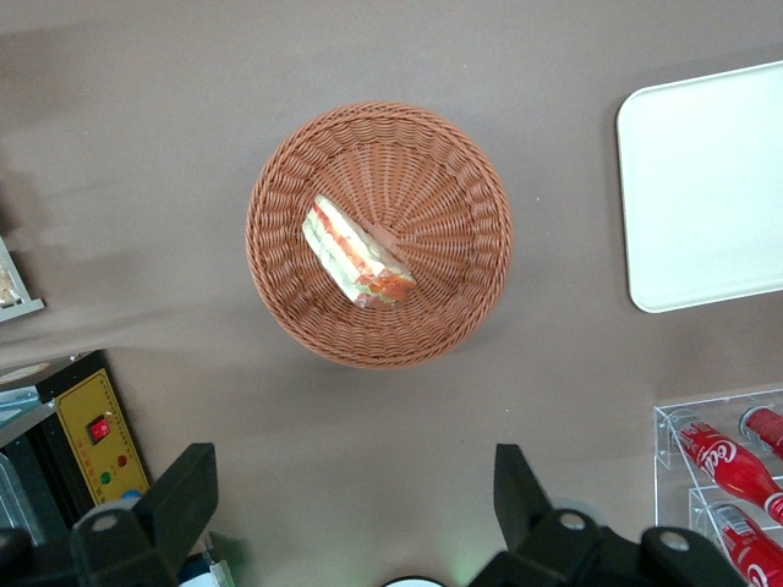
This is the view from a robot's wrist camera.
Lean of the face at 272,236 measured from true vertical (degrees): 38°
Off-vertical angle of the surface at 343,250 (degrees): 40°
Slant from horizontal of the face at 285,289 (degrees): 55°
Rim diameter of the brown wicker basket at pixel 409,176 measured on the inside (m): 0.266 m
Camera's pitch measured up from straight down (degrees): 12°
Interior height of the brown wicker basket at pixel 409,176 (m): 0.050 m
